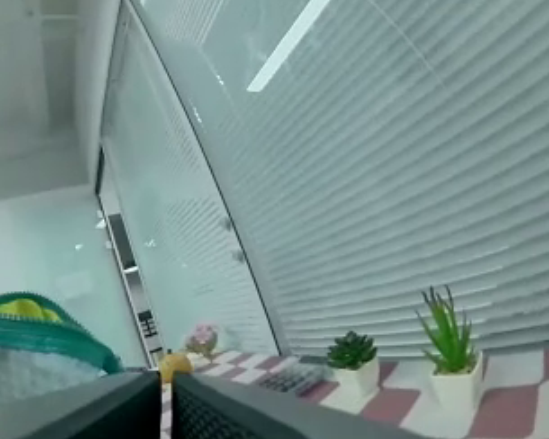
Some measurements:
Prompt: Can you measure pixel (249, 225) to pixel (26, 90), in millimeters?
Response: 2735

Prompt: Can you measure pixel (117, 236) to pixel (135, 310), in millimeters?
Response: 745

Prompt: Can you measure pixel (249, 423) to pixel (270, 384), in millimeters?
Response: 422

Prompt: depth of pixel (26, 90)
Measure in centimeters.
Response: 174

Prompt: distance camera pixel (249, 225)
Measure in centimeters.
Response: 70

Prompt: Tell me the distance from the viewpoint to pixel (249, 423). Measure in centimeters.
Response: 7

